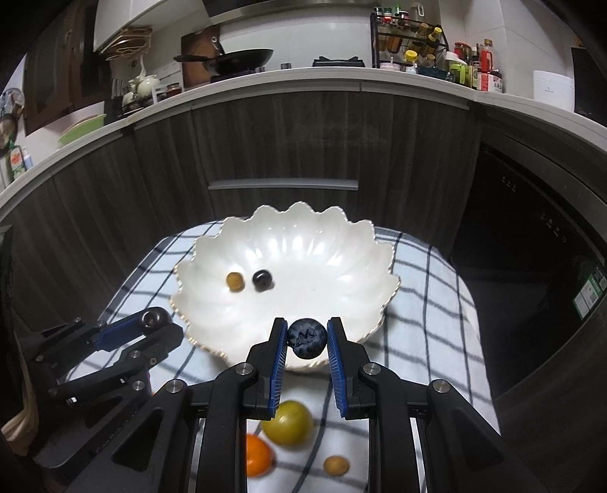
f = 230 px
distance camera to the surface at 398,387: 7 centimetres.
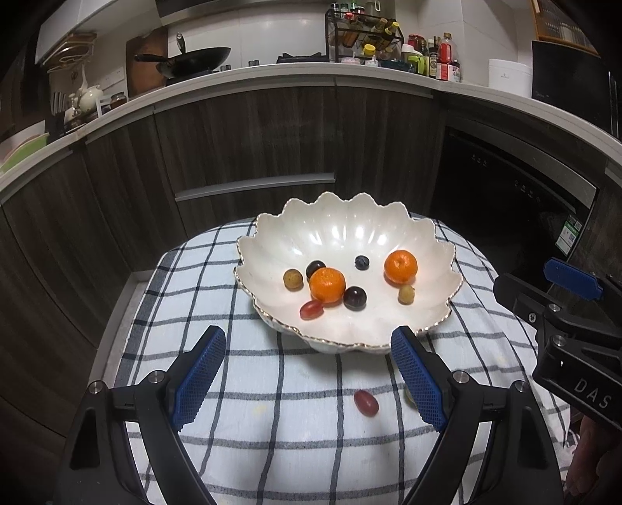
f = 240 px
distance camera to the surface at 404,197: 86 centimetres.
